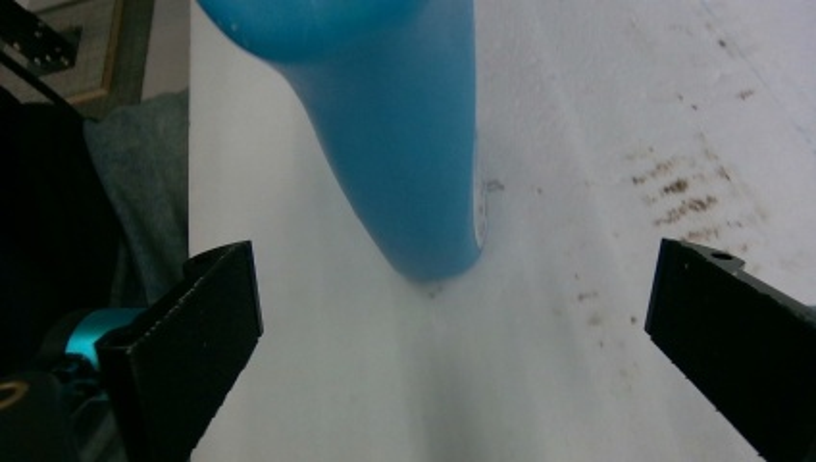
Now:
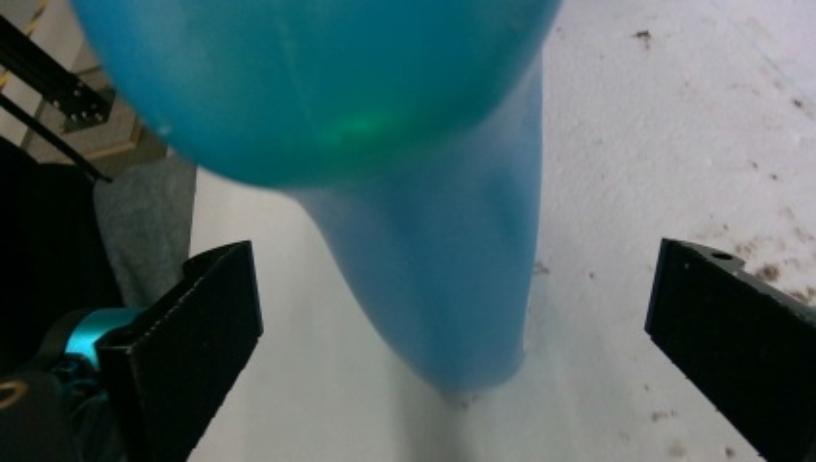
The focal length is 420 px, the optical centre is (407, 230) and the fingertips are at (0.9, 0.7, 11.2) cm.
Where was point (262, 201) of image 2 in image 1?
[255, 132]
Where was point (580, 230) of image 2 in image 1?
[532, 153]
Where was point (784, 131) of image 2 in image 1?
[708, 68]
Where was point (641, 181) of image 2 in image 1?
[586, 112]
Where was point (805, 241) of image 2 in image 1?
[711, 159]
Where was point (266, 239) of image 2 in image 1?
[260, 168]
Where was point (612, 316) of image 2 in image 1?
[554, 222]
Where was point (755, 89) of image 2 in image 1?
[689, 30]
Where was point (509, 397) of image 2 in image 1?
[467, 287]
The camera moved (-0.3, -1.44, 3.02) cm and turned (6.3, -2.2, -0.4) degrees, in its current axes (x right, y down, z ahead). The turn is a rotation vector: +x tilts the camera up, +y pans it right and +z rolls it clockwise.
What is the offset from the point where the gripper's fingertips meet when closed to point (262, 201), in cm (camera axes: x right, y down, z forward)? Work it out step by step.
Same point in image 1: (255, 132)
Lens distortion: small
Corrected for the turn = (255, 132) rotated by (-6.3, 2.2, 0.4) degrees = (276, 180)
Shift in y = 180 − 201 = -21 px
Pixels from centre = 180 − 230 = -50 px
Depth = (focal length × move down − pixels from centre × move ahead) / shift = (420 × (-1.44) − (-50) × 3.02) / (-21) = (-604.8 − (-151)) / (-21) = -453.8 / (-21) = 21.6 cm
Right of the camera = (x − centre x) × depth / focal length = (262 − 407) × 21.6 / 420 = -7.5 cm
Down from the camera = (y − centre y) × depth / focal length = (201 − 230) × 21.6 / 420 = -1.5 cm
From the fingertips = (right, down, depth) − fingertips = (-7.5, -1.5, 21.6) − (0.9, 0.7, 11.2) = (-8.4, -2.2, 10.4) cm
Between the fingers? no
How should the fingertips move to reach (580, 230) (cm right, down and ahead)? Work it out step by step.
Same point in image 1: (532, 153)
Lens distortion: small
Corrected for the turn = (532, 153) rotated by (-6.3, 2.2, 0.4) degrees = (548, 200)
Shift in x = 548 − 580 = -32 px
Pixels from centre = 548 − 407 = 141 px
Depth = (focal length × move right − pixels from centre × move ahead) / shift = (420 × (-0.3) − 141 × 3.02) / (-32) = (-126 − 425.82) / (-32) = -551.82 / (-32) = 17.2 cm
Right of the camera = (x − centre x) × depth / focal length = (580 − 407) × 17.2 / 420 = 7.1 cm
Down from the camera = (y − centre y) × depth / focal length = (230 − 230) × 17.2 / 420 = 0.0 cm
From the fingertips = (right, down, depth) − fingertips = (7.1, 0.0, 17.2) − (0.9, 0.7, 11.2) = (6.2, -0.7, 6.0) cm
Between the fingers? no
